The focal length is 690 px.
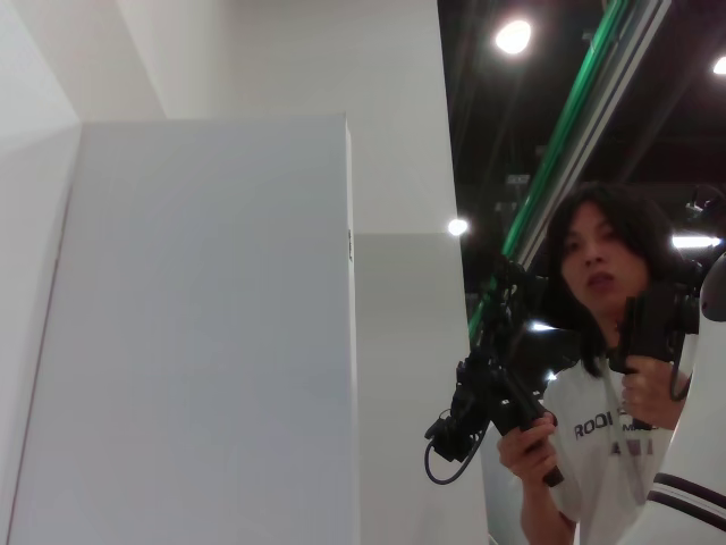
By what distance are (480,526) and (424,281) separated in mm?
705

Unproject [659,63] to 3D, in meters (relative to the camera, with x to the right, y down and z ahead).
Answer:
(1.601, -1.123, 3.679)

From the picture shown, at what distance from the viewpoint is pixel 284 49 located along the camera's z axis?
8.158 feet

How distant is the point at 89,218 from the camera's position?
3.095ft

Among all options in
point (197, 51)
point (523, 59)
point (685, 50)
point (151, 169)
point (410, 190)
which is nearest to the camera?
point (151, 169)

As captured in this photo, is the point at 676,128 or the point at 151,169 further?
the point at 676,128

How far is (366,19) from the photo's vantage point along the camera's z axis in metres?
2.551

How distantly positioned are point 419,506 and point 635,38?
7.402ft

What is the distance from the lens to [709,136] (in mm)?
4327

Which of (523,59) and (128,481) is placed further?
(523,59)

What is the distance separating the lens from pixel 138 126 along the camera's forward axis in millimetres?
1019

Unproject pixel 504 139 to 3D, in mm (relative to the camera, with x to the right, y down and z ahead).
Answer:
(1034, -953, 4827)

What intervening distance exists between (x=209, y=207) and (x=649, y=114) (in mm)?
3706

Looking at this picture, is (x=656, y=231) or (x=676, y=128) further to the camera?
(x=676, y=128)

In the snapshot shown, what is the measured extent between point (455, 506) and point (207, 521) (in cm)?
114.7

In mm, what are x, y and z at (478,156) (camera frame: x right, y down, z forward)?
(897, -878, 5069)

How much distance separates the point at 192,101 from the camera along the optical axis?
1854mm

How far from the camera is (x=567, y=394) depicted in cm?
119.9

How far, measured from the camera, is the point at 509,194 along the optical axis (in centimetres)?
541.8

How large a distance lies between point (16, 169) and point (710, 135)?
4.413 metres

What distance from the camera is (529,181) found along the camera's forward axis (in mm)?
5142

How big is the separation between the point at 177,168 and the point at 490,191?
466.3 centimetres

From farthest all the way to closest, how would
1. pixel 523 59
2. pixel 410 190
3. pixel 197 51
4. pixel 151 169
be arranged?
pixel 523 59 → pixel 410 190 → pixel 197 51 → pixel 151 169
